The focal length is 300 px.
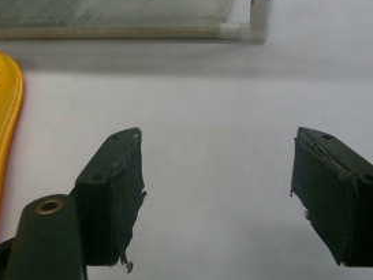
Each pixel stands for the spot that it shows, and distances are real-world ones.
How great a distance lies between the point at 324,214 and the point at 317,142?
0.021 m

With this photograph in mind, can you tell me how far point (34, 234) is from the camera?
2.48 inches

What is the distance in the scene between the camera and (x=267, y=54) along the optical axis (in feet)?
0.662

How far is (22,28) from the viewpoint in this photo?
0.883 ft

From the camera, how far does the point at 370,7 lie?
0.214 metres

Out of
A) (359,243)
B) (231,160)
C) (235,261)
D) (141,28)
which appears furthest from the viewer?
(141,28)

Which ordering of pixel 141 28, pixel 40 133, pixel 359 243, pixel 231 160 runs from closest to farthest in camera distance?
pixel 359 243 → pixel 231 160 → pixel 40 133 → pixel 141 28

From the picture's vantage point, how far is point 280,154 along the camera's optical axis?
151mm

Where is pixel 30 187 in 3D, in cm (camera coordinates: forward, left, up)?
(16.6, 8.6, -2.6)

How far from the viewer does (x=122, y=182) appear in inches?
3.12

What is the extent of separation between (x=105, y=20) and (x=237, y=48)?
126 mm

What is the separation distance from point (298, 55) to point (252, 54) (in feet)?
0.101

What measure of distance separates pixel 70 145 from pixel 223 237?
107 millimetres

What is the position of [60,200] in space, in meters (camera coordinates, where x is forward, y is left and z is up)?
(0.073, 0.031, -0.015)

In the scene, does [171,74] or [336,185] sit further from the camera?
[171,74]

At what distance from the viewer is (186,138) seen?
0.553 ft

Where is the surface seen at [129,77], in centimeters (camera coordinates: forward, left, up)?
(21.1, 4.1, 4.5)

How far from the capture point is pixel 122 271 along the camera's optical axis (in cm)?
13.0

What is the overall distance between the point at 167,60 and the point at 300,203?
0.445 ft

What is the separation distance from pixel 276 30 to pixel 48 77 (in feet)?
0.578

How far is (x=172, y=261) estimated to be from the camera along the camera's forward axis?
129mm

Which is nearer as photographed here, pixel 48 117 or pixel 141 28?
pixel 48 117

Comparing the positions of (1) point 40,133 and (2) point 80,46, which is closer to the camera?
(1) point 40,133
